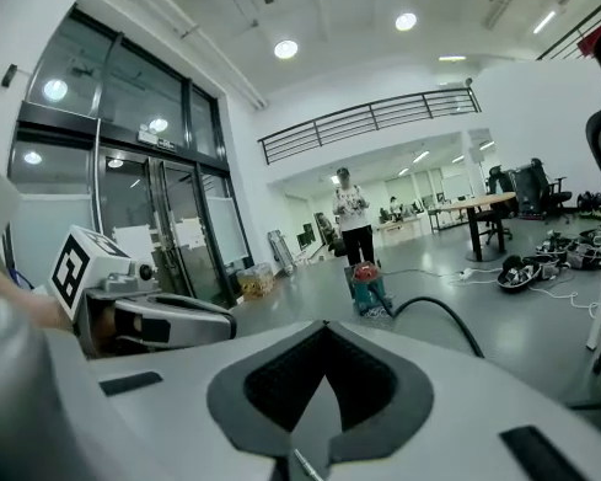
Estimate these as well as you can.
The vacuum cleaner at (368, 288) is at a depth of 168 cm.
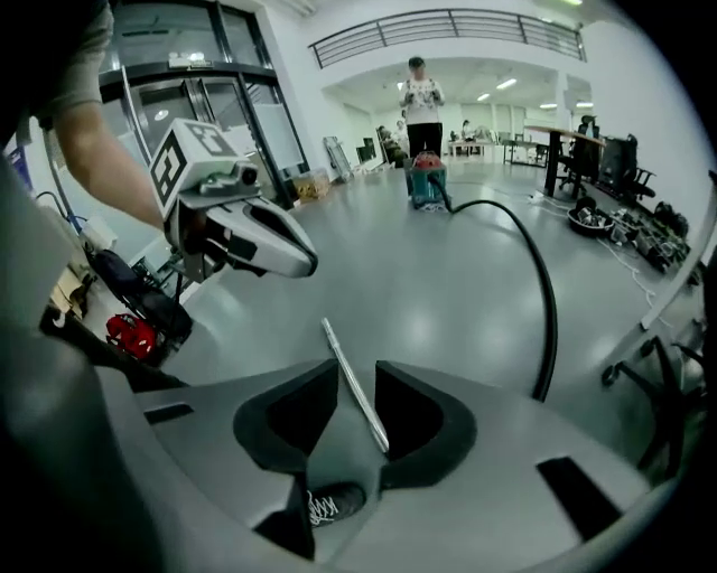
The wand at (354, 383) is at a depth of 52 cm.
